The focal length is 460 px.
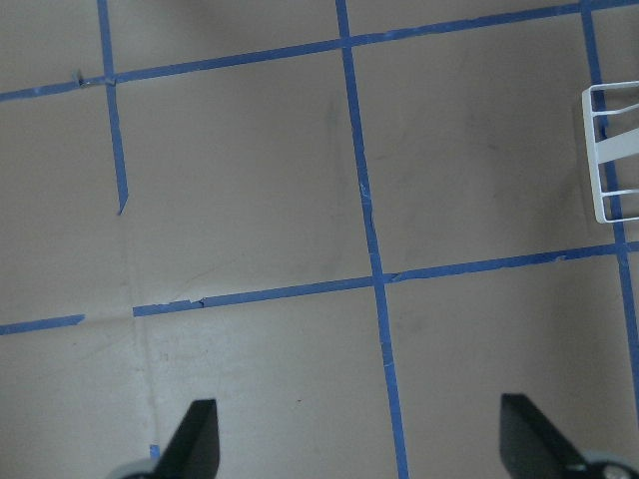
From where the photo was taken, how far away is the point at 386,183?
18.18 inches

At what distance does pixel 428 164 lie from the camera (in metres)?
0.460

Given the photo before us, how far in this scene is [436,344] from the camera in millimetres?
460

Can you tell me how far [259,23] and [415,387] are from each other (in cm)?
39.7

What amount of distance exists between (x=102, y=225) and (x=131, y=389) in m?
0.171

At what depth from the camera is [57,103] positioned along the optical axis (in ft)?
1.566

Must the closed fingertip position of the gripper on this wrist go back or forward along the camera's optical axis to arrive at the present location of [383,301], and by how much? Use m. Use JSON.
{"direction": "forward", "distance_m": 0.302}

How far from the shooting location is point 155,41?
0.473 m

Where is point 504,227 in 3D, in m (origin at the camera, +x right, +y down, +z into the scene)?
(0.180, -0.012, 0.456)

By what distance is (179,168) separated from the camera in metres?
0.472

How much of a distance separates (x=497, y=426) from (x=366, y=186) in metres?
0.270

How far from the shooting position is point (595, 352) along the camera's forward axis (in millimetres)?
452

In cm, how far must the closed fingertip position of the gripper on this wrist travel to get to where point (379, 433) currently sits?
33.5

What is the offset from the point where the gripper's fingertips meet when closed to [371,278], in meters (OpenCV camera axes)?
(0.038, -0.018, 0.302)

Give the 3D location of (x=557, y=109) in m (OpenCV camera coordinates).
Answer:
(0.231, -0.128, 0.454)

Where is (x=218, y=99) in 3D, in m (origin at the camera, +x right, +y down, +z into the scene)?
(-0.105, -0.142, 0.470)

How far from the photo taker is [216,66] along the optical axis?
1.542ft

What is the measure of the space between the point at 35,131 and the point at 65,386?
0.872ft

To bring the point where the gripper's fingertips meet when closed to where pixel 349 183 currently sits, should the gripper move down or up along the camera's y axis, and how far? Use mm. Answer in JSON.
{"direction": "up", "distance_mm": 114}

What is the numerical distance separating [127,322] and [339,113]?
0.303 meters

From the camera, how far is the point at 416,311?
0.461 m

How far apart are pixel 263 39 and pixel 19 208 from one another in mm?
305
